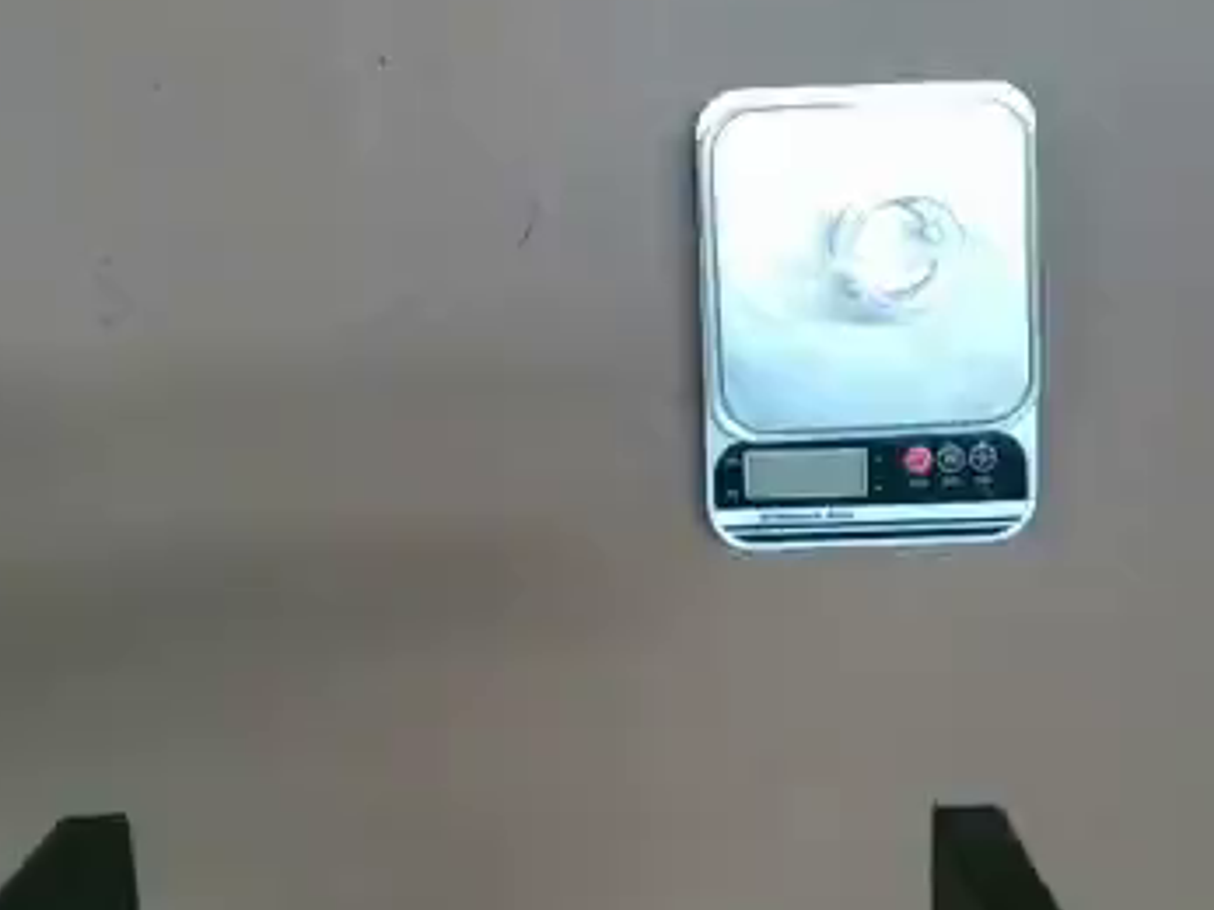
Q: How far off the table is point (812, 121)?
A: Its height is 3.1 cm.
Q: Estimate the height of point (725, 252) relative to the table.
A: It's 3.1 cm up.
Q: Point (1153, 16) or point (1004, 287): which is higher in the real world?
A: It's point (1004, 287).
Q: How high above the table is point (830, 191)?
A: It's 3.1 cm up.
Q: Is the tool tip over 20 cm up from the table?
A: yes
